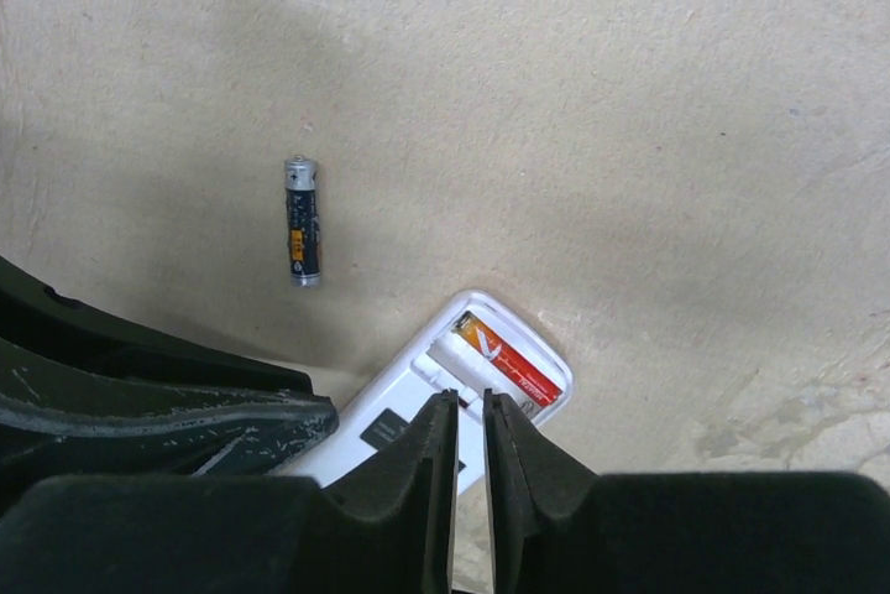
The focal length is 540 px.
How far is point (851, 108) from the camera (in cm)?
16.4
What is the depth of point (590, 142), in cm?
17.1
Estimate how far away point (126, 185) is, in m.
0.18
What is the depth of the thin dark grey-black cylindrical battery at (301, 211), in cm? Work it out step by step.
Real size ≈ 4.2 cm
Edge pixels: (299, 156), (306, 286)
Size in the image = √((306 - 299)² + (286 - 156)²) = 130 px
Depth = focal length · real size / size in the image = 540 · 4.2 / 130 = 17.4 cm
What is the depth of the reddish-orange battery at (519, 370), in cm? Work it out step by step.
Real size ≈ 4.4 cm
Edge pixels: (459, 318), (554, 400)
Size in the image = √((554 - 459)² + (400 - 318)²) = 125 px
Depth = focal length · real size / size in the image = 540 · 4.4 / 125 = 19.0 cm
